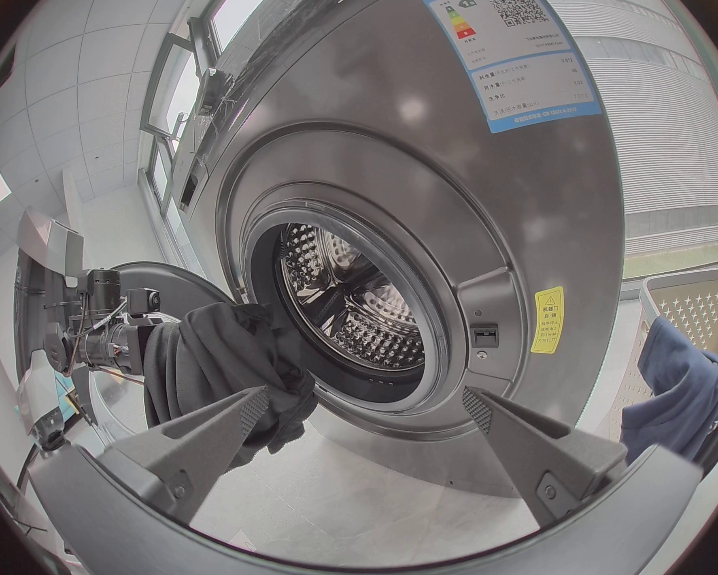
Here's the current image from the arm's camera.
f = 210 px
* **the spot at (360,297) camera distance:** 61.8 centimetres
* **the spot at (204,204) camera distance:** 27.7 centimetres
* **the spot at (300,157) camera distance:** 15.8 centimetres
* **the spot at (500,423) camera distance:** 6.4 centimetres
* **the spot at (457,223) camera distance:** 12.1 centimetres
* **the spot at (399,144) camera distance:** 11.2 centimetres
